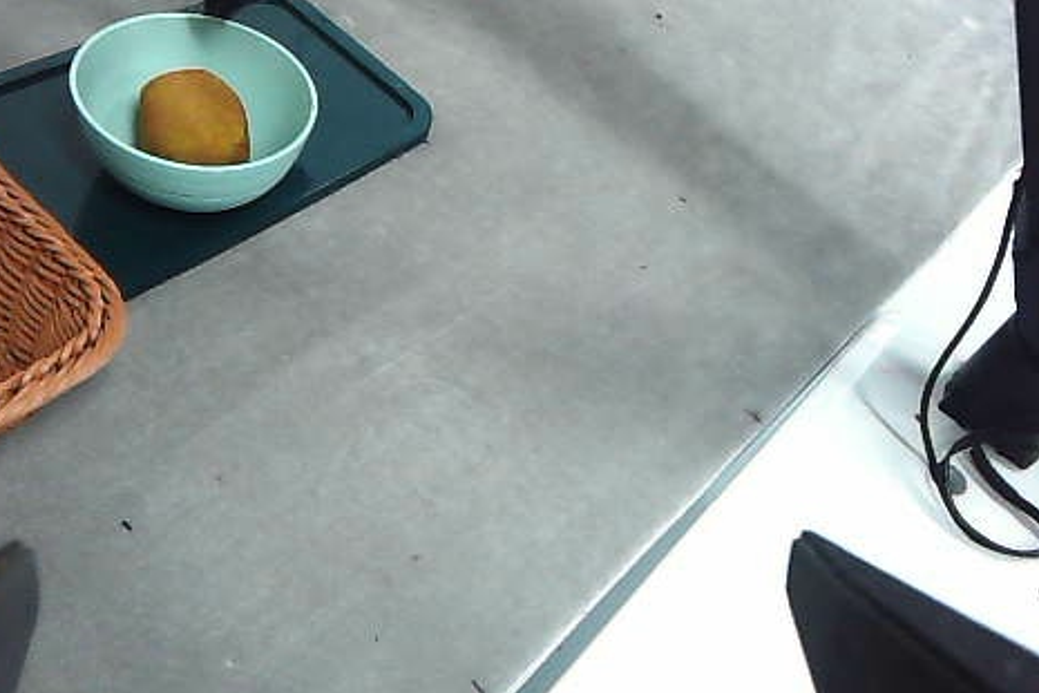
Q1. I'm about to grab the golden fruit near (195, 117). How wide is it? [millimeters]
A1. It measures about 55 millimeters.

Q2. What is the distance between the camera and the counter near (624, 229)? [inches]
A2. It's 23.8 inches away.

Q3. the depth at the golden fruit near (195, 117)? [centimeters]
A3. 51.2 centimeters from the camera.

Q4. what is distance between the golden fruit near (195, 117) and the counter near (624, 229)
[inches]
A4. About 10.1 inches.

